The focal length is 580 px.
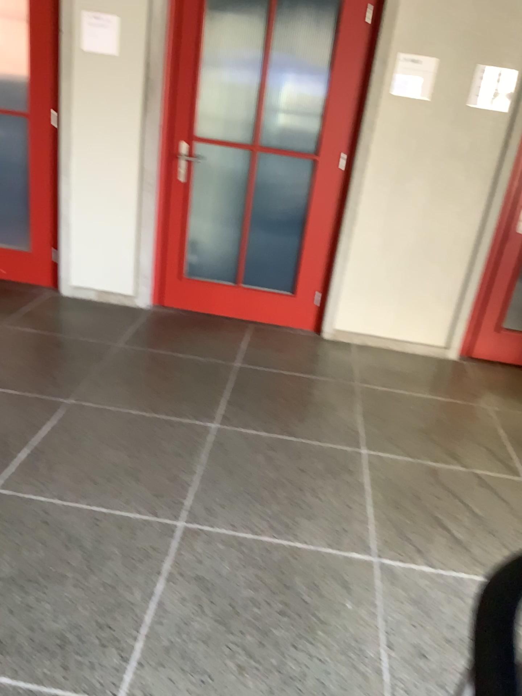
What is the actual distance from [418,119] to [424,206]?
49 cm

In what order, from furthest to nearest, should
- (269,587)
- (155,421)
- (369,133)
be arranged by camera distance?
(369,133) → (155,421) → (269,587)

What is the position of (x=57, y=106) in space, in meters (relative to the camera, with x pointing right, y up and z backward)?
(-1.25, 1.46, -3.55)

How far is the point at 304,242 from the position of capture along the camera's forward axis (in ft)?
12.1

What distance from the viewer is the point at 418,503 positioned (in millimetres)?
2361

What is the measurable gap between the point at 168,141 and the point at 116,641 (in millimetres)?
2811

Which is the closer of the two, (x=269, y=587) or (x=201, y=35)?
(x=269, y=587)

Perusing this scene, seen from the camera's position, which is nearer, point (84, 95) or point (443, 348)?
point (84, 95)

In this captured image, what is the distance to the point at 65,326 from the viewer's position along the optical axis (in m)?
3.49

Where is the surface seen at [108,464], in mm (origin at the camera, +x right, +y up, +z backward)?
(-609, -472, -2316)

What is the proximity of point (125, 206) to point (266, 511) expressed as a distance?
7.61 ft

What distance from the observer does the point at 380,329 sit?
12.5ft

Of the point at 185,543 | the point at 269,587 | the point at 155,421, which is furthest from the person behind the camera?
the point at 155,421

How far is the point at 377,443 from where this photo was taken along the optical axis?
275 centimetres

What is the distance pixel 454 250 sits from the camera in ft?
11.7

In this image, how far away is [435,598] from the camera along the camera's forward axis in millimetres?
1904

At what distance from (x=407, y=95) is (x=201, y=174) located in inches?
67.8

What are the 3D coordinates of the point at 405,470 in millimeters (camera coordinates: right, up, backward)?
(628, -547, -2566)

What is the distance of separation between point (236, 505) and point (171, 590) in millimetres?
465

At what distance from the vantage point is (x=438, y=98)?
3.25 metres

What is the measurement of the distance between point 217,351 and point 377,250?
1.18 metres

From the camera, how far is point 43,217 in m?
3.84

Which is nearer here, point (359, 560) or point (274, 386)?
point (359, 560)
